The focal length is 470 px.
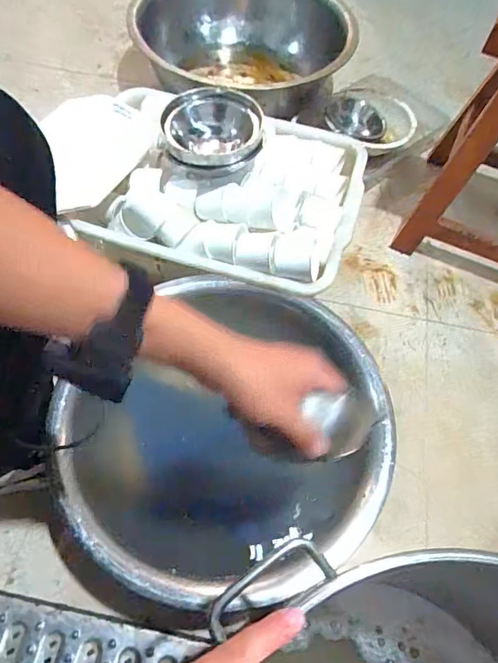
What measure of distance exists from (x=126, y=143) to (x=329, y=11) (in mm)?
709

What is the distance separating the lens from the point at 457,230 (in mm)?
954

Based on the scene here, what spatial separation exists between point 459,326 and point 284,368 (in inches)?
26.38

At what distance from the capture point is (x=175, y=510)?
0.626 metres

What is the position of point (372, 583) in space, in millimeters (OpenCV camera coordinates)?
(152, 310, 574)

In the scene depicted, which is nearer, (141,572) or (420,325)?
(141,572)

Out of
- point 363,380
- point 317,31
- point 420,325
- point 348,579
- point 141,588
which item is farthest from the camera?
point 317,31

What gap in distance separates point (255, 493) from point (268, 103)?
0.902 meters

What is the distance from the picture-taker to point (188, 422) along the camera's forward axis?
63.8 centimetres

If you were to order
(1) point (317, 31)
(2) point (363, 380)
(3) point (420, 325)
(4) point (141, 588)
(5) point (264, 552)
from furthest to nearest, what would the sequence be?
(1) point (317, 31), (3) point (420, 325), (2) point (363, 380), (5) point (264, 552), (4) point (141, 588)

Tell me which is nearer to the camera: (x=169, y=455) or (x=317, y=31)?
(x=169, y=455)

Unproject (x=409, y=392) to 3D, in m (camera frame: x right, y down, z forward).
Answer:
(0.295, 0.111, 0.859)

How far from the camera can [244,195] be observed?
31.63 inches

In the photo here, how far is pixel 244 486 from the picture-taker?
24.98 inches

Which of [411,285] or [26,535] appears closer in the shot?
[26,535]

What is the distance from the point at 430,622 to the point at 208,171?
2.344 ft

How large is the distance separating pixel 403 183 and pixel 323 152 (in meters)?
0.329

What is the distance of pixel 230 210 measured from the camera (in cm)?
79.7

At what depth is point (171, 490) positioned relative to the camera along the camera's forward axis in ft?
2.069

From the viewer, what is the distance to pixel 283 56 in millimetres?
1324

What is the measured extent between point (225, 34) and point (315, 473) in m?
1.232

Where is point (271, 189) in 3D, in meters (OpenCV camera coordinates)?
(0.039, -0.252, 0.825)

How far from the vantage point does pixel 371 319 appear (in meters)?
0.932
